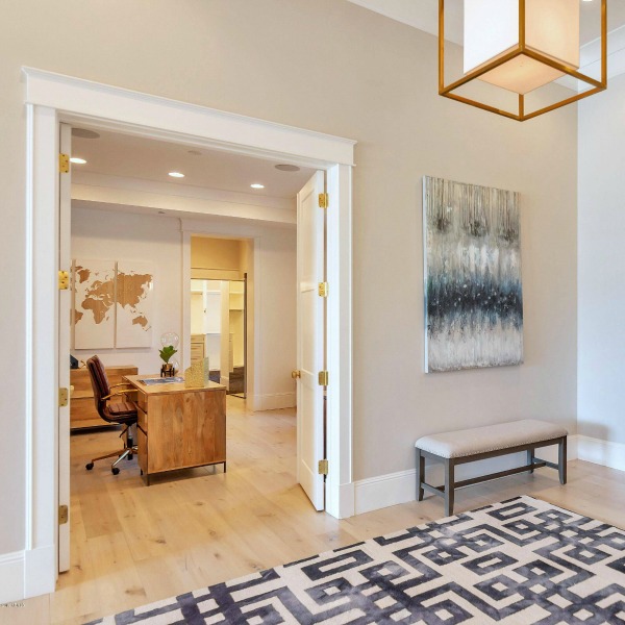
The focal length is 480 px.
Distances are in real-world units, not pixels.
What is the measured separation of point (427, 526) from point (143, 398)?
249cm

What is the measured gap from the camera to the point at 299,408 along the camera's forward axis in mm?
3777

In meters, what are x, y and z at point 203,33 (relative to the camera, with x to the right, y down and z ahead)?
(-0.63, -1.61, 2.77)

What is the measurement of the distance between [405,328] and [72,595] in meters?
2.52

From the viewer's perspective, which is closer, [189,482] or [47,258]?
[47,258]

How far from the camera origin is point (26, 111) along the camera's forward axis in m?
2.30

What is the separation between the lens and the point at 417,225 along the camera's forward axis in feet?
11.6

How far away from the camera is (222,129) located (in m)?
2.78

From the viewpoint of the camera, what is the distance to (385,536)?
9.48 ft

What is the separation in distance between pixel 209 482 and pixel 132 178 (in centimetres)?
371

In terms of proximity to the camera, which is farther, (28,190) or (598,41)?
(598,41)

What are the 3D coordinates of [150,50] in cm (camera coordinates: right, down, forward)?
(-89, -144, 262)

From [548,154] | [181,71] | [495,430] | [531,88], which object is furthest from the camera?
[548,154]

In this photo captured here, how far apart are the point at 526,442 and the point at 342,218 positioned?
7.11 feet

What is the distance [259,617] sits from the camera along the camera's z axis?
211 centimetres

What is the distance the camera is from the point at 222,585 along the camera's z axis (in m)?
2.37

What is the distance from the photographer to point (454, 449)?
10.6 feet

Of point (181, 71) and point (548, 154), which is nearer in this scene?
point (181, 71)

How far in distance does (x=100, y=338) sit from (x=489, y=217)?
15.9ft

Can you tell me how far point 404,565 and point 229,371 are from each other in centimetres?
700

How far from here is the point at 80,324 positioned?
601 centimetres

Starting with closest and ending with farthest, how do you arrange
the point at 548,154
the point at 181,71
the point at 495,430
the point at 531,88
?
1. the point at 531,88
2. the point at 181,71
3. the point at 495,430
4. the point at 548,154

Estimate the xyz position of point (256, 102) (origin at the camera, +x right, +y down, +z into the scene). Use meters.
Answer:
(-0.34, -1.29, 2.94)
